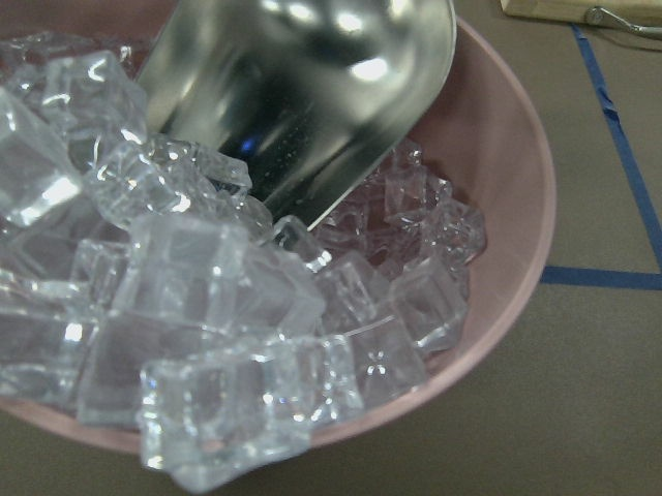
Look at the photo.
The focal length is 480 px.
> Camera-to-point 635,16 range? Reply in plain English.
It's 35.9 cm away.
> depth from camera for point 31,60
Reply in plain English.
Roughly 16.5 cm from the viewpoint.
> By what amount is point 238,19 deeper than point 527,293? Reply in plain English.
5.0 cm more distance.
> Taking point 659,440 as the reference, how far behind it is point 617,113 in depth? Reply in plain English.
That's about 10.3 cm.
